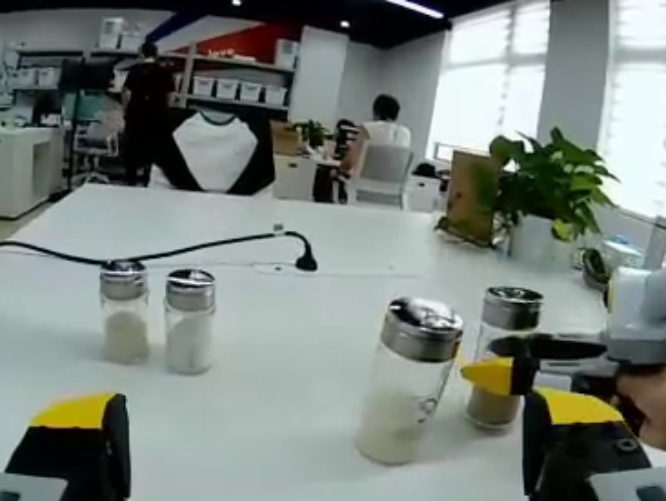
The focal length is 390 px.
Q: How far is the potted plant at (552, 188) from where the picture was taken?
A: 0.82 metres
Q: How far into the scene is the spot at (437, 357), counting from the camera?
A: 0.23 metres
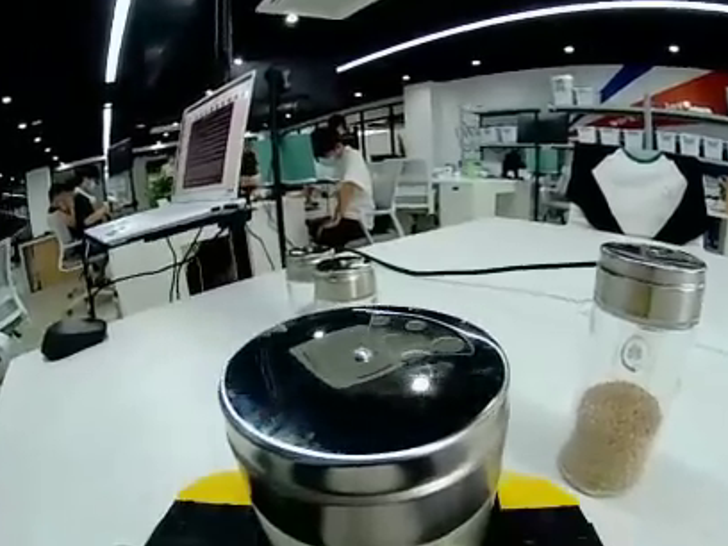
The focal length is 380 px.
Q: How far is the seasoning bottle at (366, 475) from where the picture was taken?
A: 0.05 metres
Q: How far into the scene is the spot at (295, 198), counting from the camera?
A: 2.22 metres
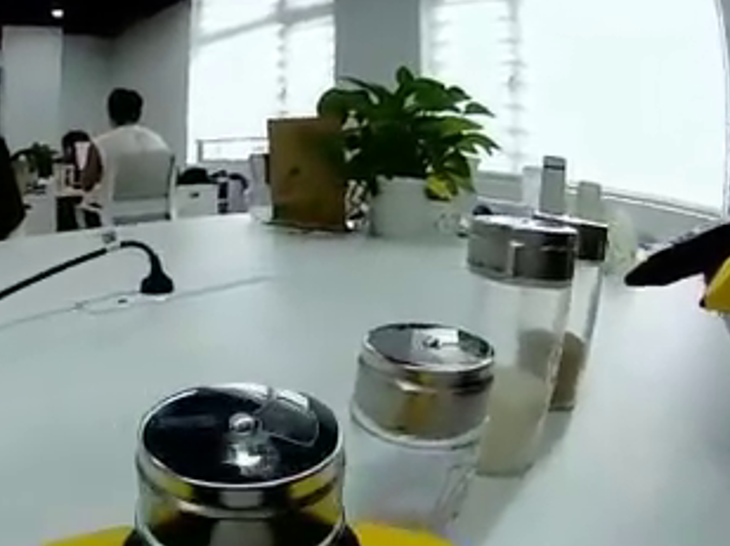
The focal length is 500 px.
Q: How far is the short bottle at (419, 424) from where the picture was taken?
A: 0.14 metres
Q: How far into the scene is the spot at (641, 339), counting from the camera?
A: 0.48 metres
